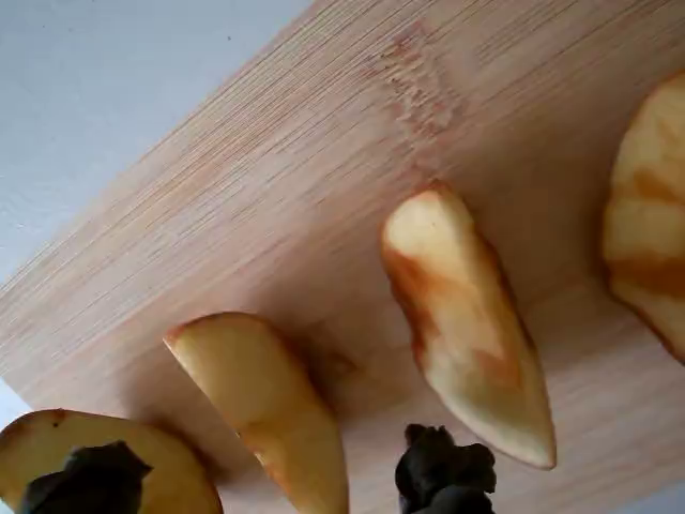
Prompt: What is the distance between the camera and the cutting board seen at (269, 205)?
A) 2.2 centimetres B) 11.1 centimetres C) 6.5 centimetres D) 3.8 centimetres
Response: B

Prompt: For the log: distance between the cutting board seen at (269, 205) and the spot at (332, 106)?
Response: 3.2 centimetres

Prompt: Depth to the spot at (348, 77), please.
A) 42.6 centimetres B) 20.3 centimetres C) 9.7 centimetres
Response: C

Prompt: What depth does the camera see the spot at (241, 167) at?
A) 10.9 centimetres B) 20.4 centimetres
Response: A

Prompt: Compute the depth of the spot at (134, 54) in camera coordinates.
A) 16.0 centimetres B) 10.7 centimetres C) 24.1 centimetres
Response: B

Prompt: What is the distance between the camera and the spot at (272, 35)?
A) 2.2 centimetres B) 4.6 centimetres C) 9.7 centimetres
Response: C

